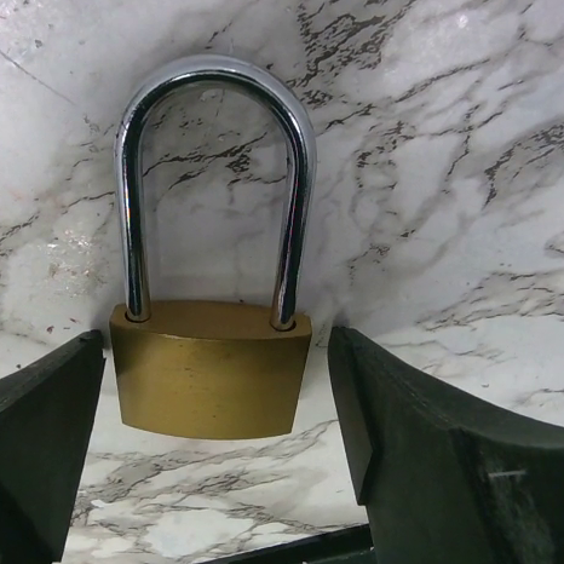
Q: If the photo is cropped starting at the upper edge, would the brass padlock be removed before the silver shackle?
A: No
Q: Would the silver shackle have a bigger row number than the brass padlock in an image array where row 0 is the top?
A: No
